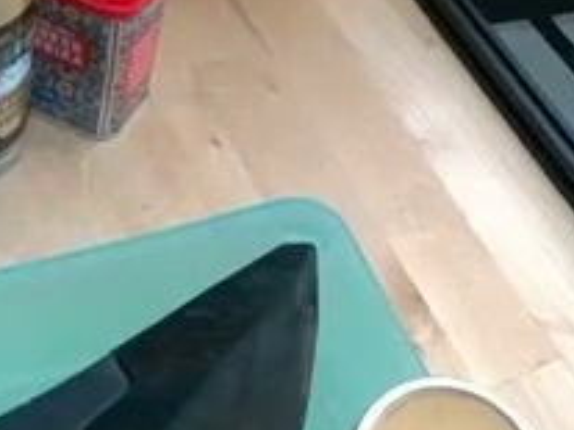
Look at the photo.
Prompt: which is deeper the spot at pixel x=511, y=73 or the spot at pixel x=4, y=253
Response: the spot at pixel x=511, y=73

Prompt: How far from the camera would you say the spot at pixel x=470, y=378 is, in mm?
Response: 393 mm

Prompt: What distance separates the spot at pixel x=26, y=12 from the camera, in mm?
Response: 346 mm

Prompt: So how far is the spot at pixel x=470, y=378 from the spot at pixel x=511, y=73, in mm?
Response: 195 mm

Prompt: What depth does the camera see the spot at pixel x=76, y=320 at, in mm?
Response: 335 mm

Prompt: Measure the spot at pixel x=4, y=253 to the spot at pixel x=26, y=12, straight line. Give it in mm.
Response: 99 mm

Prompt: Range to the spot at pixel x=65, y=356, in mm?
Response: 348 mm

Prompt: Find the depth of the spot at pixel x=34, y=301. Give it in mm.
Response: 317 mm

